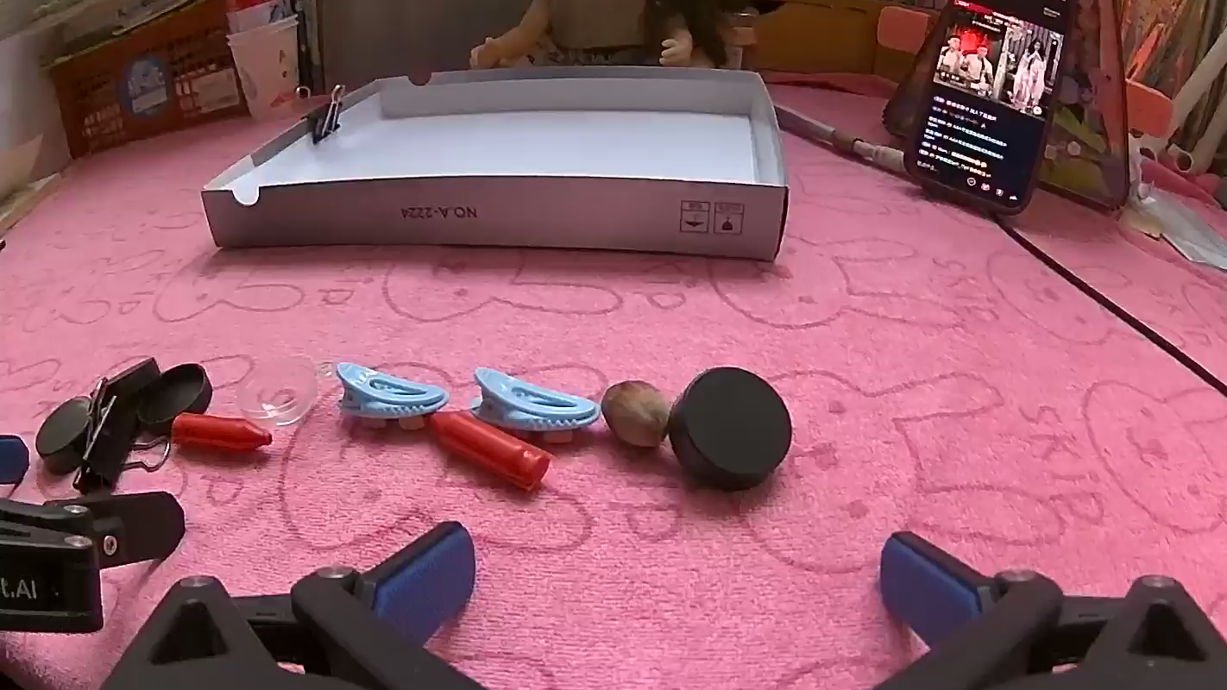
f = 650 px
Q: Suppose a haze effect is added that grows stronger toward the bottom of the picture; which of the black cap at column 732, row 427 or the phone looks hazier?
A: The black cap
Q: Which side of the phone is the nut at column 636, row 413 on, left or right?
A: Left
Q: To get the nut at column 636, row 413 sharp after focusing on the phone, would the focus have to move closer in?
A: Yes
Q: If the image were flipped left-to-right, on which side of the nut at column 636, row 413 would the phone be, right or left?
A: Left
